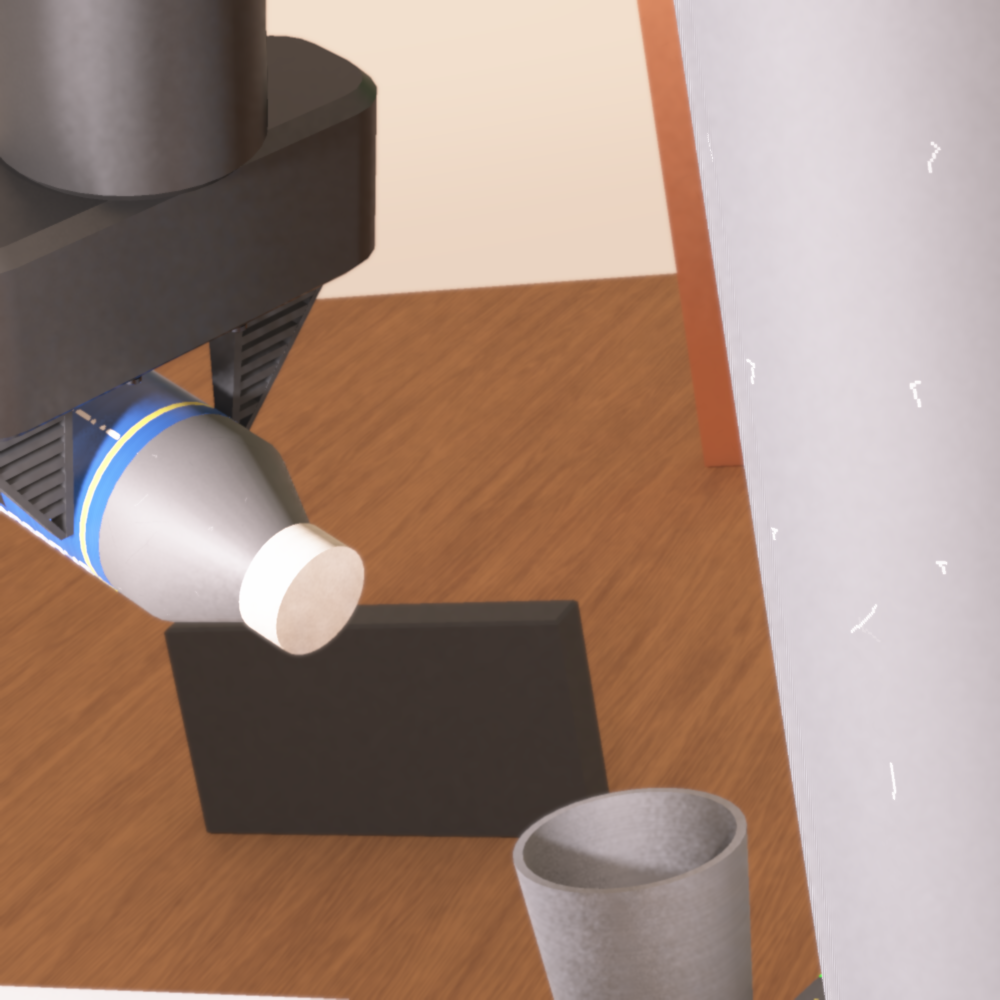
> Is the bottle at x=199, y=519 in excess of 20 inches from the lens?
(A) No
(B) Yes
B
> Is point x=624, y=713 farther from the camera than point x=753, y=868?
(A) Yes
(B) No
A
> What is the depth value of point x=902, y=238?
(A) 10 inches
(B) 20 inches
A
> Which is farther out, point x=94, y=421 or point x=909, y=430?
(A) point x=909, y=430
(B) point x=94, y=421
B
> Camera-to-point x=651, y=775 range?
(A) 122 inches
(B) 225 inches
A
> Does point x=596, y=875 fall at a range of less than 22 inches from the camera?
(A) No
(B) Yes
A
